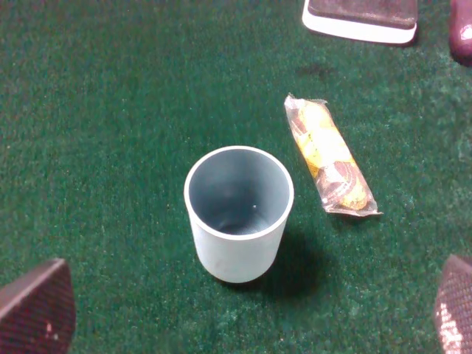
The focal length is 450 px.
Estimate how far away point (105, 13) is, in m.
0.54
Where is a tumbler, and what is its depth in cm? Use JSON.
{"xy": [238, 213], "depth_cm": 38.2}
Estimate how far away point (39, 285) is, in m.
0.10
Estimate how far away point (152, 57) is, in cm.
50.2
